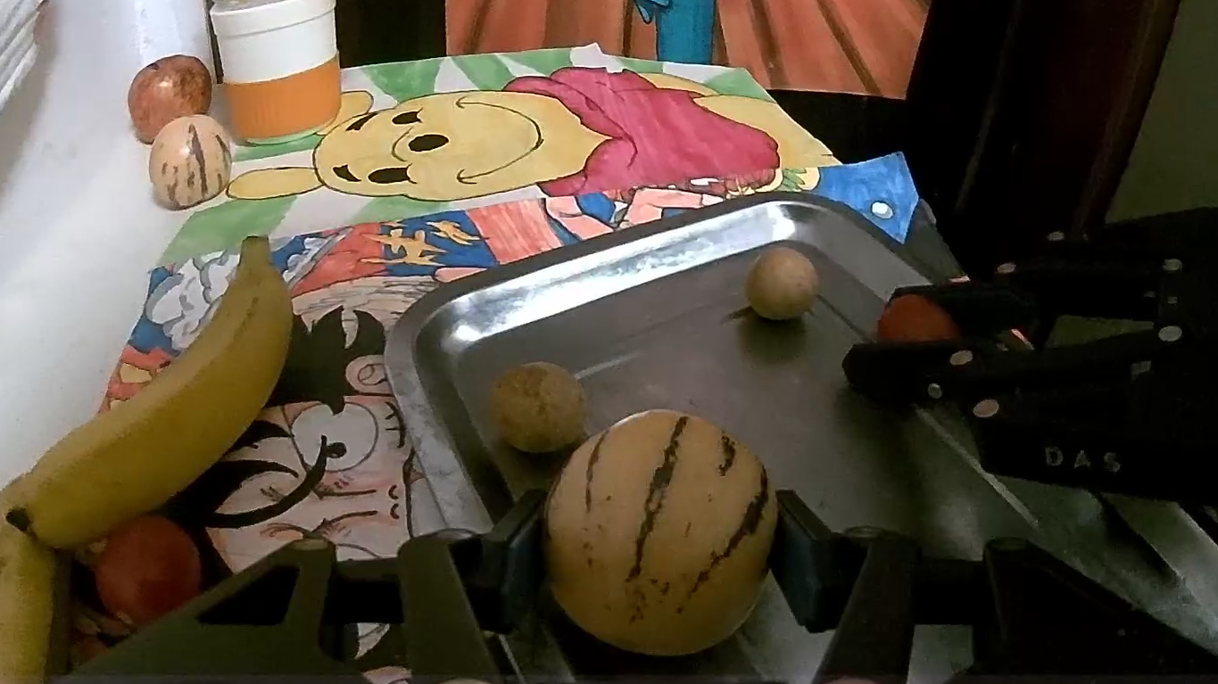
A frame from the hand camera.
How wide should I open the fingers to get around the striped melon?
4.4 centimetres
width of the small round olive-brown fruit at <535, 400>?
2.7 centimetres
Where along the depth axis is the striped melon, counting from the camera?
11.9 centimetres
Guess how far the small round olive-brown fruit at <535, 400> is from the lens.
18.3 centimetres
Depth to the banana at <144, 449>, please.
13.7 centimetres
